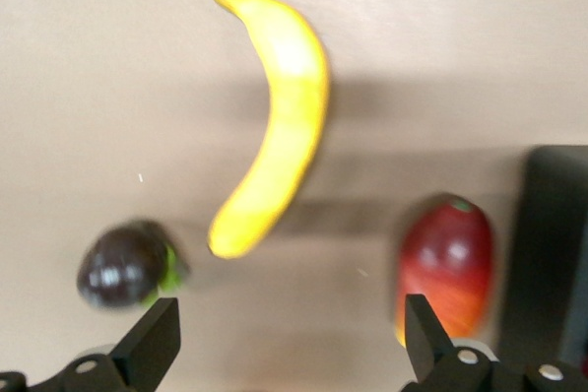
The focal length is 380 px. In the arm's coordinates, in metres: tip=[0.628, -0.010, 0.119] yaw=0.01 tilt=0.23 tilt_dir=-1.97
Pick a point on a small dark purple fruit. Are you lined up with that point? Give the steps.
Small dark purple fruit: at (126, 264)
Going straight down, the gripper lands at: (320, 192)
Error right in the picture ≈ -0.132 m
Error up in the picture ≈ -0.038 m
Picture right, in the arm's axes = (cos(yaw), sin(yaw)) = (cos(0.01), sin(0.01)) = (1.000, 0.010)
Picture up, in the arm's axes = (-sin(yaw), cos(yaw)) = (-0.010, 1.000)
Move = error right × picture right + error up × picture up = -0.132 × (1.000, 0.010) + (-0.038) × (-0.010, 1.000) = (-0.132, -0.039) m
Target = tip + move = (0.628, -0.010) + (-0.132, -0.039) = (0.496, -0.049) m
Length of the move = √((-0.132)² + (-0.039)²) = 0.138 m
Lined up (within 0.02 m)? 0.138 ≥ 0.02, so no
